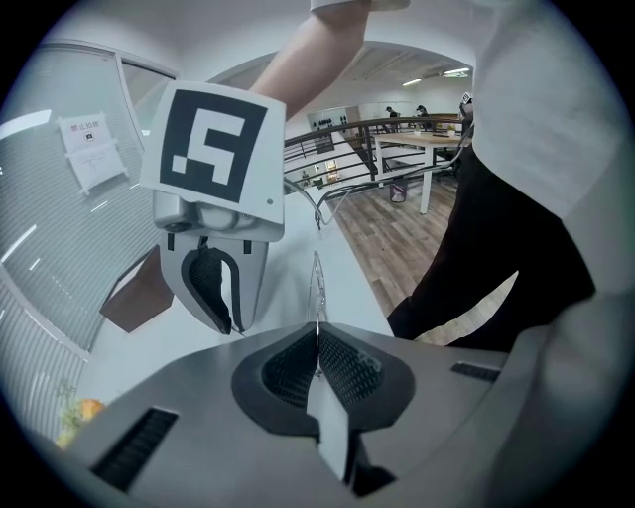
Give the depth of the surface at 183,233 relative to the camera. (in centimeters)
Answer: 10.9cm
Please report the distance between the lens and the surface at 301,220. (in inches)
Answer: 12.8in
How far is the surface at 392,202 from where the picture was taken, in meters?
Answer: 1.643m
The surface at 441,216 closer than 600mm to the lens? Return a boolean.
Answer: false
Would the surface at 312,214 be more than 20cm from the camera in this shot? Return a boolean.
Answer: true
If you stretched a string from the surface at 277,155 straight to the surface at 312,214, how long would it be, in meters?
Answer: 0.251m
